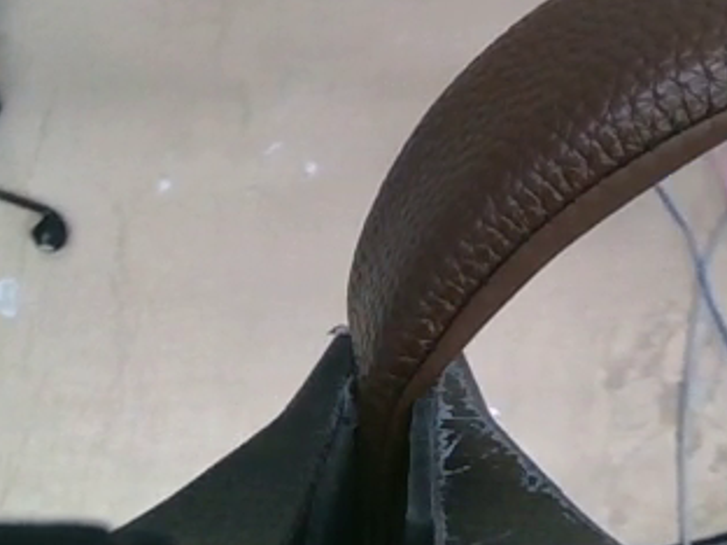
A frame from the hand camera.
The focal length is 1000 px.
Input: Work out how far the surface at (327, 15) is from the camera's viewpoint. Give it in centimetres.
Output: ~49.5cm.
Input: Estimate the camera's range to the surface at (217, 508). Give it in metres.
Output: ~0.084m.
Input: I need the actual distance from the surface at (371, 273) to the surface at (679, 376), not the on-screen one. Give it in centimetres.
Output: ~51.3cm.
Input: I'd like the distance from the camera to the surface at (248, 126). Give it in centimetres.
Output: ~48.6cm.
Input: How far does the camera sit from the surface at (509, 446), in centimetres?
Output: ~9.8cm.
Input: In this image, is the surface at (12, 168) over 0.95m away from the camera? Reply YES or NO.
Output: NO.
